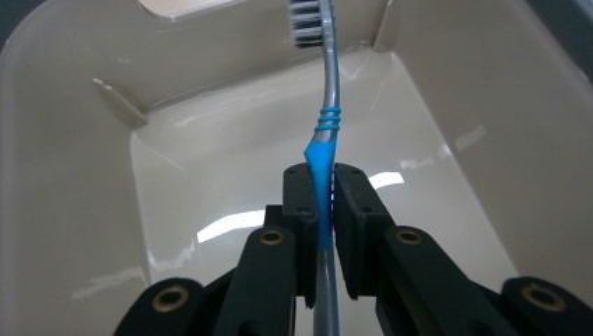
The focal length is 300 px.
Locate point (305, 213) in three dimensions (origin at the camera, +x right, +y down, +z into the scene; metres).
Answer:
(0.002, 0.011, 0.073)

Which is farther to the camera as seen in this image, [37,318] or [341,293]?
[341,293]

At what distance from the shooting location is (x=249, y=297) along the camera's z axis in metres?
0.051

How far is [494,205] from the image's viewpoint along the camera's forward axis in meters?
0.147

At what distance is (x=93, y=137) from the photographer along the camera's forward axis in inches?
5.92

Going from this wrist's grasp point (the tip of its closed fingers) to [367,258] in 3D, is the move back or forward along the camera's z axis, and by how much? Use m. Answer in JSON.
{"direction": "back", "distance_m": 0.039}

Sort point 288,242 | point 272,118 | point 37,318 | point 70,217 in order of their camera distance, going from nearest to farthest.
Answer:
point 288,242 → point 37,318 → point 70,217 → point 272,118

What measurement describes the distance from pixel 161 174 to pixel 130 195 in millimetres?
19

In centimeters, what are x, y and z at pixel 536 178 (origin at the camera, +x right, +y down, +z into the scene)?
(9.6, 0.4, 12.1)

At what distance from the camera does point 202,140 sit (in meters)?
0.179

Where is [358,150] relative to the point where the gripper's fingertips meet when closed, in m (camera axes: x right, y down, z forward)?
(0.025, -0.018, 0.056)

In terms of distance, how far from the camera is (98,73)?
0.150 m

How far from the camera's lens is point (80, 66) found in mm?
141

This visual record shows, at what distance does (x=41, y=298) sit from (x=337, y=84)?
0.117 meters

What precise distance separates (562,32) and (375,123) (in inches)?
3.53

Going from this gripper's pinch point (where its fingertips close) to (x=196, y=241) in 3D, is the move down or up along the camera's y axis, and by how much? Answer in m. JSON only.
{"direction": "down", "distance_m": 0.031}

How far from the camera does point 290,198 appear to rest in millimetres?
81

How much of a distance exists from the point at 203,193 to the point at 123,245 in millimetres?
46

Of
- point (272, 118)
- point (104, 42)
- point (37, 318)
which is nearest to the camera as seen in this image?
point (37, 318)

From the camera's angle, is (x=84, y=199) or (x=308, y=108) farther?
(x=308, y=108)

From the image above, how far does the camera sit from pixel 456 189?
0.524ft

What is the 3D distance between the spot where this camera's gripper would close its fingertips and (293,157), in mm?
60

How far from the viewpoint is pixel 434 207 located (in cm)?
15.7

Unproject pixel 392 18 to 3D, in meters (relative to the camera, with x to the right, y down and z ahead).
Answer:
(0.054, -0.084, 0.169)

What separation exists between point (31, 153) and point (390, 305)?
131mm

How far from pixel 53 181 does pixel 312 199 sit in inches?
4.14

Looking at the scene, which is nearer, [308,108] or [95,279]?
[95,279]
